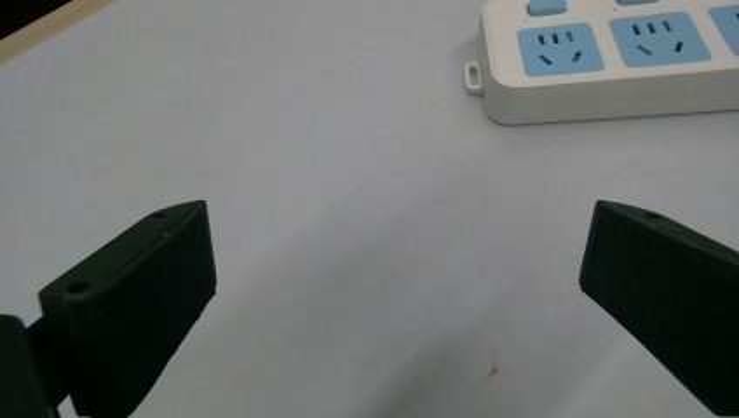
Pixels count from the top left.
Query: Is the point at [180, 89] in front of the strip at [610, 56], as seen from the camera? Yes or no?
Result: No.
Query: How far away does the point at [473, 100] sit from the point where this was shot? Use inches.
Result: 8.3 in.
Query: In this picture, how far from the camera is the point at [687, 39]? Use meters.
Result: 0.169 m.
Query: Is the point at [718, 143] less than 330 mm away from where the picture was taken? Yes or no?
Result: Yes.
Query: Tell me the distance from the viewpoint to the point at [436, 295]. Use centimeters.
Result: 16.5 cm.
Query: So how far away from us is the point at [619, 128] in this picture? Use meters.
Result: 0.188 m.
